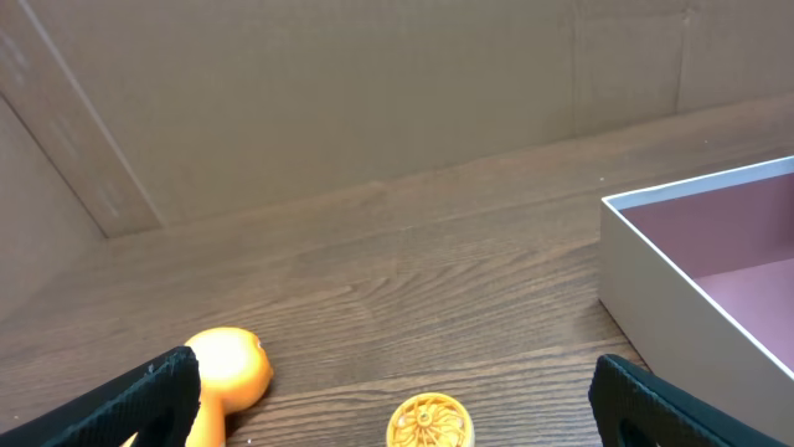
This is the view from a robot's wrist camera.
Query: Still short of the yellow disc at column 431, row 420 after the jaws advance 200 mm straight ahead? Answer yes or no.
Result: No.
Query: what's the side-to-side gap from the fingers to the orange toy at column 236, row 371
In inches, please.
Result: Left: 4.5 in.
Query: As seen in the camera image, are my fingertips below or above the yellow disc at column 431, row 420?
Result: Above.
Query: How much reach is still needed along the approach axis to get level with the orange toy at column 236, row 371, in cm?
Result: 13.5 cm.
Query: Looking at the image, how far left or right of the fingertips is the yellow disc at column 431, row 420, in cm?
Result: Right: 1.9 cm.
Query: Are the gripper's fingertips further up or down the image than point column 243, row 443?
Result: Up.
